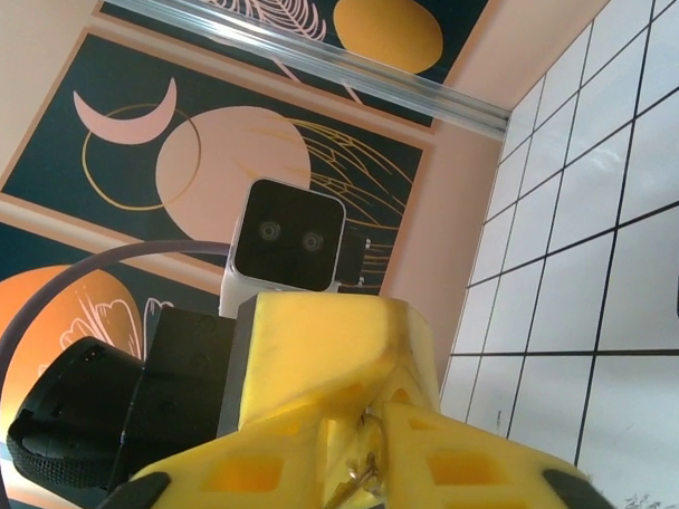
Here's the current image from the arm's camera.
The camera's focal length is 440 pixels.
Which one is more in the foreground, the point at column 485, row 460 or the point at column 535, row 64?
Options: the point at column 485, row 460 | the point at column 535, row 64
=> the point at column 485, row 460
What's farther from the viewpoint: the point at column 326, row 250 or the point at column 598, row 229?
Options: the point at column 326, row 250 | the point at column 598, row 229
=> the point at column 598, row 229
Determine whether the point at column 554, row 501 is located at a distance greater than 9 cm from the camera.
Options: No | Yes
=> No
Is the point at column 433, row 326 less than 40 cm from the camera?
Options: Yes | No
=> No
Is the point at column 513, row 68 more distant from the camera than 100 cm?
Options: Yes | No
=> No
